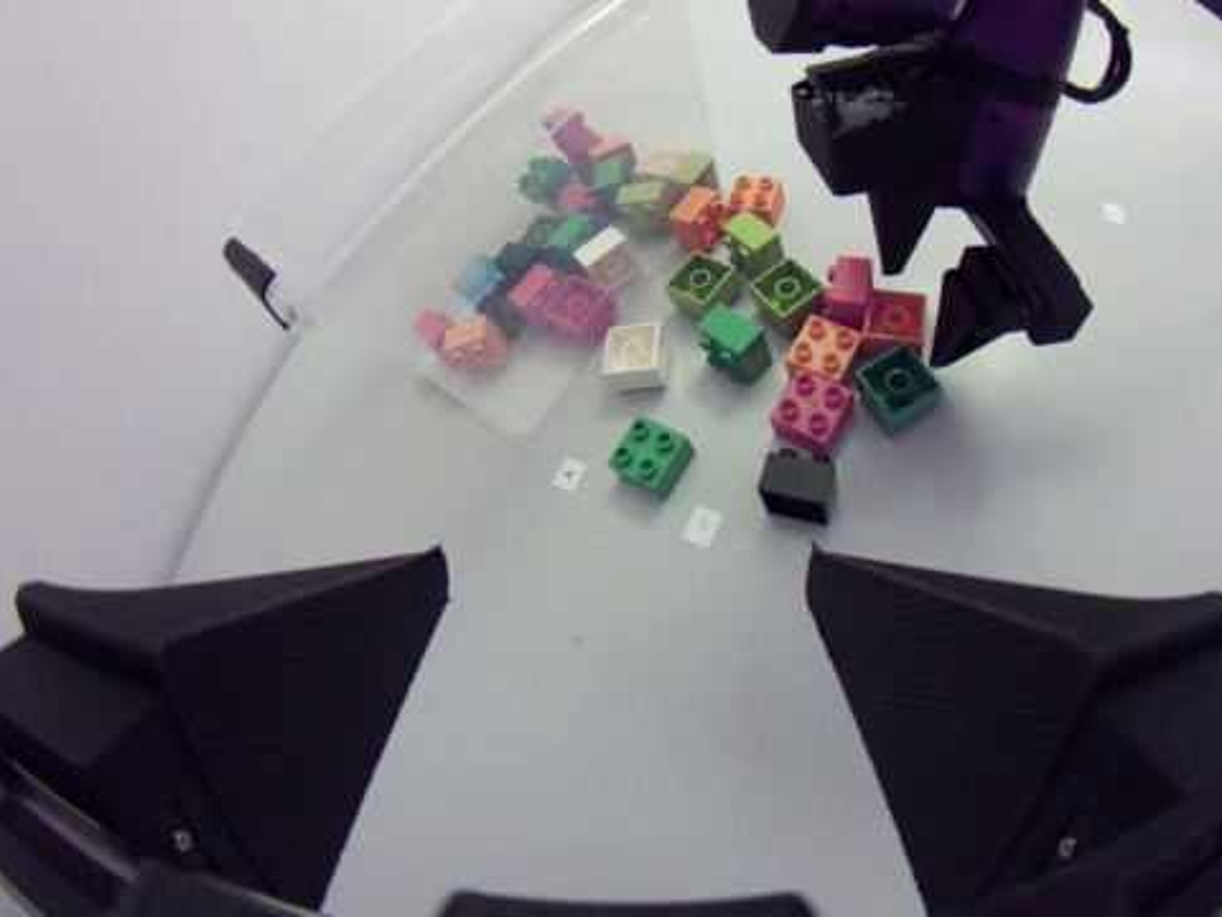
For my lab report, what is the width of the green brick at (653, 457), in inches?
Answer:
That'd be about 1.4 inches.
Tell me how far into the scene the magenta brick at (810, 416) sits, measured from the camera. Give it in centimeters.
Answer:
About 26.4 centimeters.
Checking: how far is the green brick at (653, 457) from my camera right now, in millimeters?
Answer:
It's 284 millimeters away.
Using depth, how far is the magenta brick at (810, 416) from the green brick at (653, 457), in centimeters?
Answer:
The distance is about 7.9 centimeters.
